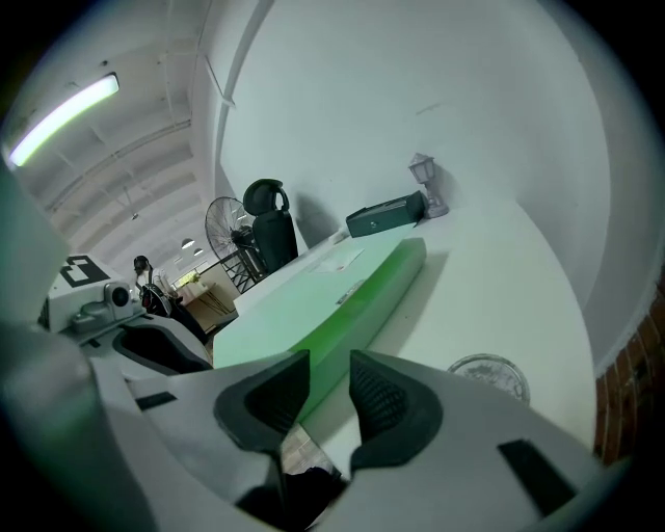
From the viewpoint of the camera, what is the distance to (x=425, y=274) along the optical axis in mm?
201

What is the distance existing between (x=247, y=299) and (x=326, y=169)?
2.062ft

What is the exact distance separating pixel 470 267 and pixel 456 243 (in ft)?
0.270

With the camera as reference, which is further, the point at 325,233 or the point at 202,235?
the point at 202,235

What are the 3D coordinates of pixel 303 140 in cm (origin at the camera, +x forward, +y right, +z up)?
(61.3, -13.8, 61.4)

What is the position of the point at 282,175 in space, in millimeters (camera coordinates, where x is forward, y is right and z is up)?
(870, -319, 597)

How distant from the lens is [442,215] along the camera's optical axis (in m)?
0.380

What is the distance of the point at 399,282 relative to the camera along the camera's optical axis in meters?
0.173

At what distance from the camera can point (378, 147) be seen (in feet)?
1.432

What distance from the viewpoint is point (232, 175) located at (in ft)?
4.817

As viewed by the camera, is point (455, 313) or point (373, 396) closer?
point (373, 396)

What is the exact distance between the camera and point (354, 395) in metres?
0.091

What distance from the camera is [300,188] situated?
827mm

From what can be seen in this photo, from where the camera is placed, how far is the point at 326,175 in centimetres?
65.5

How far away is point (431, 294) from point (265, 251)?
61.1 centimetres

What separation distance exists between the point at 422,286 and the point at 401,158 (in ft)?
1.482

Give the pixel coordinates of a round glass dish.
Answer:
[489,373]
